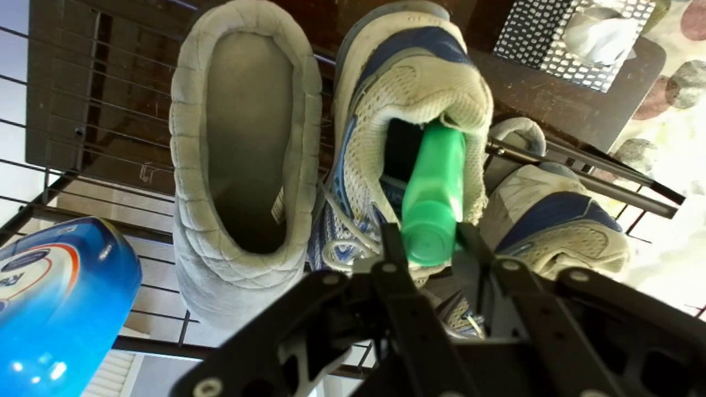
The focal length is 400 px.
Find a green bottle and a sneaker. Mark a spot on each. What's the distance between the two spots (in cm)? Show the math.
Green bottle: at (436, 171), depth ~ 18.1 cm
Sneaker: at (424, 82), depth ~ 19.3 cm
Offset across the image ~ 4.4 cm
Depth offset = 19.3 - 18.1 = 1.2 cm
Distance = sqrt(offset across the image**2 + depth offset**2) = sqrt(4.4**2 + 1.2**2) = 4.6 cm
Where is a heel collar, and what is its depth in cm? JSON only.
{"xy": [469, 113], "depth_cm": 19.7}
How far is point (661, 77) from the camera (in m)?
1.15
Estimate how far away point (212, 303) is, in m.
0.29
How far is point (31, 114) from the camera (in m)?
0.55
